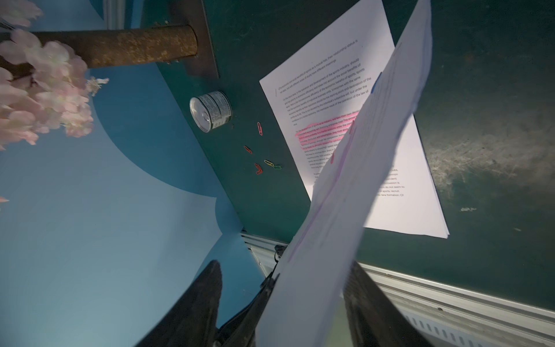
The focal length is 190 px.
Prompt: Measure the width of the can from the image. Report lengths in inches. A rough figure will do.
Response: ~4 inches

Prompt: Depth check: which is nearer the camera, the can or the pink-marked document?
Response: the pink-marked document

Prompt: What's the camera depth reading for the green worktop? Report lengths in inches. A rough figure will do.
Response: ~7 inches

